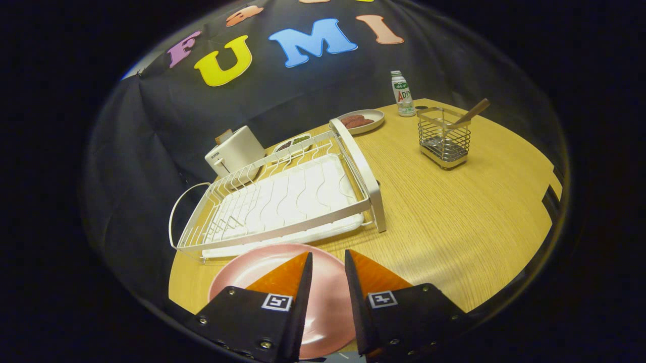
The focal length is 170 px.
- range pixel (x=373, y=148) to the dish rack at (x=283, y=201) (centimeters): 26.1
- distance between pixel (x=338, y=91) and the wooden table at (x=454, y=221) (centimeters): 74.4
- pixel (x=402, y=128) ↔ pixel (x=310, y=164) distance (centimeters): 31.1
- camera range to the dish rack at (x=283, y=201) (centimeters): 33.6
